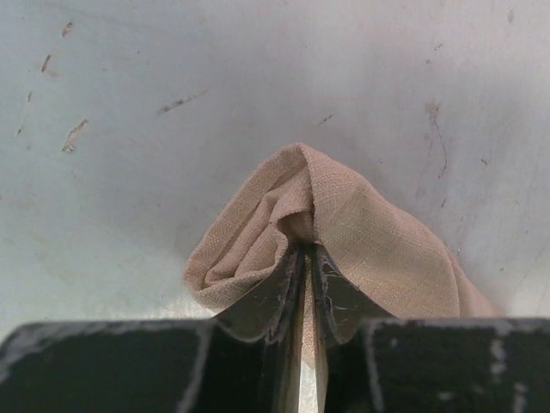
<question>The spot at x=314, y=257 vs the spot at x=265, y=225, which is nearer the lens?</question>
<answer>the spot at x=314, y=257</answer>
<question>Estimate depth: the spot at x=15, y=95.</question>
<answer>~107 mm</answer>
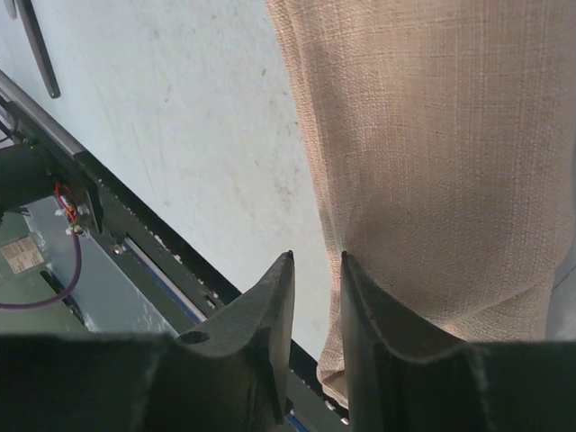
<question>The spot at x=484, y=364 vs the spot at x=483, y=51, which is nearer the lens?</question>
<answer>the spot at x=484, y=364</answer>
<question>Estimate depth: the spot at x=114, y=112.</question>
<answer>~294 mm</answer>
